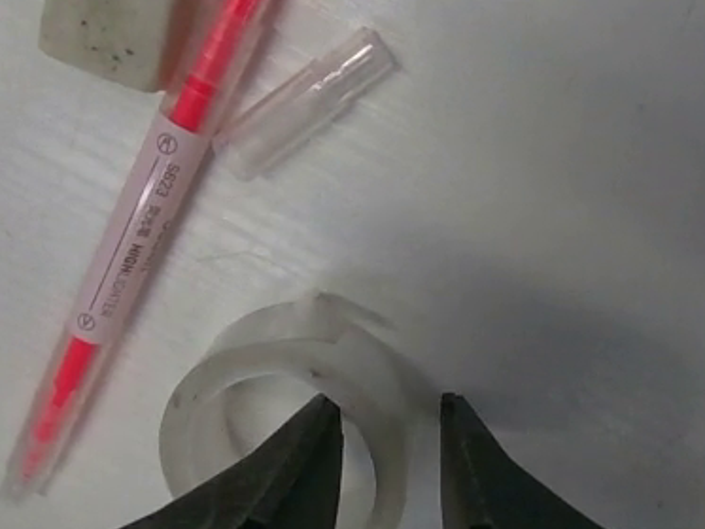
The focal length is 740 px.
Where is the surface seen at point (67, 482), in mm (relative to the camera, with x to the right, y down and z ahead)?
(-65, 50, 171)

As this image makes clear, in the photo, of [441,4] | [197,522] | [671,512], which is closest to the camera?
[197,522]

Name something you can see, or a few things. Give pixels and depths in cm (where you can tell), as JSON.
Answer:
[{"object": "tape ring", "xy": [280, 329]}, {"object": "clear cap", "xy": [303, 99]}, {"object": "pink pen", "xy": [155, 189], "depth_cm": 13.9}]

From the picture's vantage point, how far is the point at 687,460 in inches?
5.54

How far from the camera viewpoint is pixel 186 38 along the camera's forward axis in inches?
5.14

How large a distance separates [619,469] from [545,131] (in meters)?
0.070

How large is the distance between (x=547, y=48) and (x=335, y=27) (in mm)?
35

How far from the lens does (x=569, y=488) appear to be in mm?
148

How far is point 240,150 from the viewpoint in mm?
137

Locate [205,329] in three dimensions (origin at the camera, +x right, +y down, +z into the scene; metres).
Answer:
(-0.029, 0.013, 0.151)

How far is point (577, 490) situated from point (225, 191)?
9.2cm

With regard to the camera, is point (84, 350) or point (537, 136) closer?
point (537, 136)

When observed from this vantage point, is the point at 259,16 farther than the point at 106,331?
No

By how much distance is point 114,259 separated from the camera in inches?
5.75

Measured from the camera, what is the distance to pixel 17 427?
0.551 feet

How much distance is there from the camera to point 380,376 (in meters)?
0.142

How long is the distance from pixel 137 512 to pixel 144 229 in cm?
7.0

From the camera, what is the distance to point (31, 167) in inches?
5.75
